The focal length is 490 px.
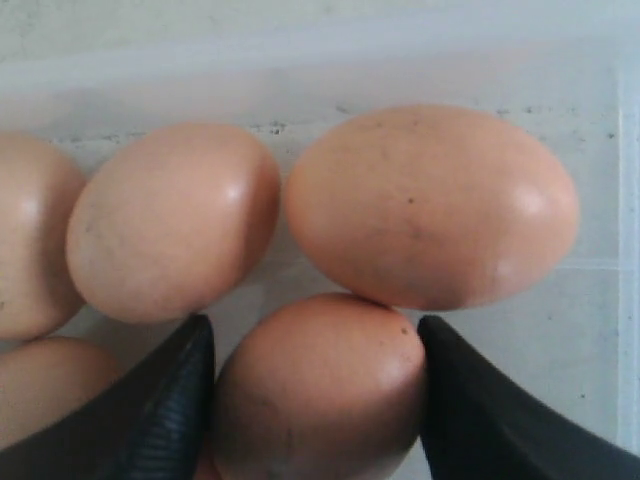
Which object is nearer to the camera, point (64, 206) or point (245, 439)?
point (245, 439)

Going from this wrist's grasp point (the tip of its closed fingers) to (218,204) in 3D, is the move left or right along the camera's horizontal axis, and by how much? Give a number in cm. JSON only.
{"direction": "left", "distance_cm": 2.0}

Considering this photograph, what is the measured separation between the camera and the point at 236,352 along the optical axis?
97 mm

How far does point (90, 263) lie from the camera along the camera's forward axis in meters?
0.10

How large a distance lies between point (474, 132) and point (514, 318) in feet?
0.19

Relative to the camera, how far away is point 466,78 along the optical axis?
0.419 ft

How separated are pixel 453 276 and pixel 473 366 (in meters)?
0.02

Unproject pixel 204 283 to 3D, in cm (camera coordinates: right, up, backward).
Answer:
(-2.4, -1.3, -10.3)

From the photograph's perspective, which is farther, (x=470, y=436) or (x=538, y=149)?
(x=538, y=149)

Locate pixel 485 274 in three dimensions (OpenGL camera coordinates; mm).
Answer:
(30, -10, -90)

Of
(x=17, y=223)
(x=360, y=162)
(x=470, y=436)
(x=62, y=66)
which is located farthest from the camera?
(x=62, y=66)

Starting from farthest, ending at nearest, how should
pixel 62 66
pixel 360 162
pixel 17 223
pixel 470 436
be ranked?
pixel 62 66 > pixel 17 223 > pixel 360 162 > pixel 470 436

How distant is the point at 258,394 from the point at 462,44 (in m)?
0.10

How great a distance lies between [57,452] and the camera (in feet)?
0.21

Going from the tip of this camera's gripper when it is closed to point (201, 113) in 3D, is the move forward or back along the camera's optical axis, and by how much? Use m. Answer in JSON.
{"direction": "forward", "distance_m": 0.028}

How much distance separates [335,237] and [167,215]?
0.112 ft

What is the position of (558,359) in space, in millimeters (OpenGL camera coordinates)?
(61, -35, -125)

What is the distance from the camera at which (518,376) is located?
128 mm

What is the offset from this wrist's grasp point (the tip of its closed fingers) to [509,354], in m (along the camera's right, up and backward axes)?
(0.050, -0.003, -0.008)

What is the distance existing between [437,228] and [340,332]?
2.6 cm

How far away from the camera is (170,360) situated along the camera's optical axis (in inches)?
3.43

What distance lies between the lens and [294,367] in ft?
0.28

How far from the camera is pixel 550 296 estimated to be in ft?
0.41

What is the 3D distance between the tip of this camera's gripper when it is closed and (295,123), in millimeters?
63

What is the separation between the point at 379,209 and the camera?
9.0cm

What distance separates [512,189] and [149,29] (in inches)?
4.63

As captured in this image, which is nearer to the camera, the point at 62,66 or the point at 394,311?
the point at 394,311
